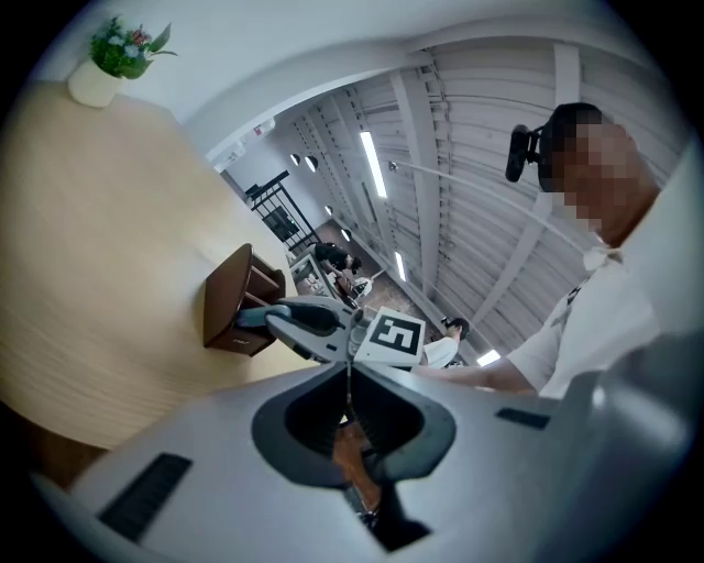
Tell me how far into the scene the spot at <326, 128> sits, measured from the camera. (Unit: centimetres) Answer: Approx. 374.4 cm.
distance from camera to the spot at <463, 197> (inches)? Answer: Approx. 75.8 in.
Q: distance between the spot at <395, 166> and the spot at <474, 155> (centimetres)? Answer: Approx. 103.2 cm.
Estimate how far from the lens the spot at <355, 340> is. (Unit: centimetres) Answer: Approx. 19.4 cm.
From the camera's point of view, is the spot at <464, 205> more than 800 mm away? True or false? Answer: True.
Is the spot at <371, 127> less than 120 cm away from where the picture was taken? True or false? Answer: False.
